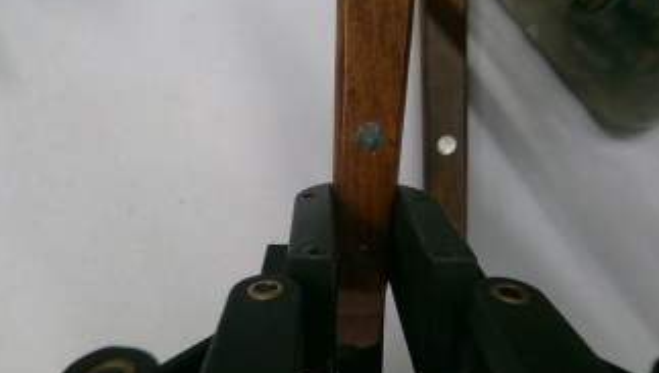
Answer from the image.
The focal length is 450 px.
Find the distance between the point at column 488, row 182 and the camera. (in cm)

about 14.8 centimetres

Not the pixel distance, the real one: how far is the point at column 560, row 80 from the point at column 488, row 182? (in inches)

about 1.7 inches

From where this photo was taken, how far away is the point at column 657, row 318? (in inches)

about 5.3 inches

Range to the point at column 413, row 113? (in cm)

about 15.5 centimetres

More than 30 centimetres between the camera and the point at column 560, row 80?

no

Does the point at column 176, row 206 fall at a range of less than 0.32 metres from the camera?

yes

